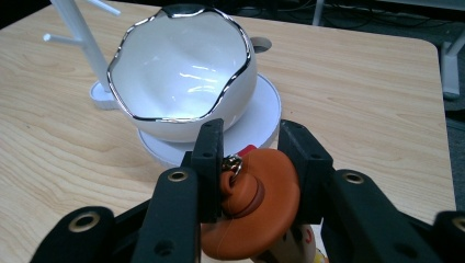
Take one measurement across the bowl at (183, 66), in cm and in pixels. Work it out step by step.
True size ≈ 13.6 cm
Edges: (122, 41), (247, 104)
Size in the image = √((247 - 122)² + (104 - 41)²) = 140 px
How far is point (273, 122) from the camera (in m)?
0.258
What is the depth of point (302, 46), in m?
0.367
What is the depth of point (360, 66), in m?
0.325
